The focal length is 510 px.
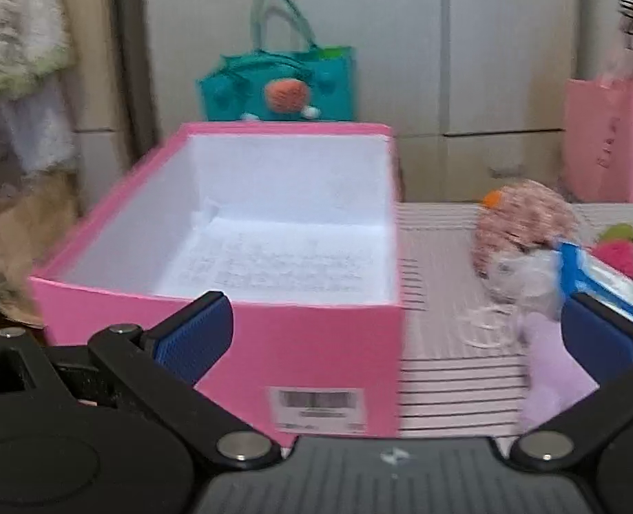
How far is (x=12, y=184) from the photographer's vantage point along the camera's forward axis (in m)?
1.198

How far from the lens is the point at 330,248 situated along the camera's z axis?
496 millimetres

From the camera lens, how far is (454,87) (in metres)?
1.157

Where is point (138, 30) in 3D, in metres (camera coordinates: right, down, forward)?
(-0.465, -0.543, 1.146)

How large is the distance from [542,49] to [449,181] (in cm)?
41.8

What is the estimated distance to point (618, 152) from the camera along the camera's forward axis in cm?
82.0

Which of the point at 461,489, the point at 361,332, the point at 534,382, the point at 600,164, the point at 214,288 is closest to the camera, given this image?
the point at 461,489

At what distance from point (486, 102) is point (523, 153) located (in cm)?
18.3

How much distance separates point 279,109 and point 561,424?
37.82 inches

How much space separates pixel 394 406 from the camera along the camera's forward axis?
10.61 inches

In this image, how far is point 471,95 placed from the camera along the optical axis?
3.832 feet

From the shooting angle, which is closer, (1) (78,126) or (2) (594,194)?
(2) (594,194)

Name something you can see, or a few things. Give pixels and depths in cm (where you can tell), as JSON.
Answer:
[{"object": "open pink box", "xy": [275, 303]}, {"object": "striped table", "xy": [448, 371], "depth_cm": 34.7}, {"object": "teal bag", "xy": [275, 89], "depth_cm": 94.1}, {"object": "pink speckled fabric ball", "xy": [516, 220], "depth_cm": 43.4}]

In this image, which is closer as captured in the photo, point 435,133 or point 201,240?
point 201,240

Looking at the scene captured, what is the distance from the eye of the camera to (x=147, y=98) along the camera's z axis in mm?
1215

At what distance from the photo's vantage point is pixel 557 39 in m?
1.087

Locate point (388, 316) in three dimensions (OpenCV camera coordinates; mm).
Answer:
(33, 28, 237)

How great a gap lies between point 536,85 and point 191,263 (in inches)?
40.85
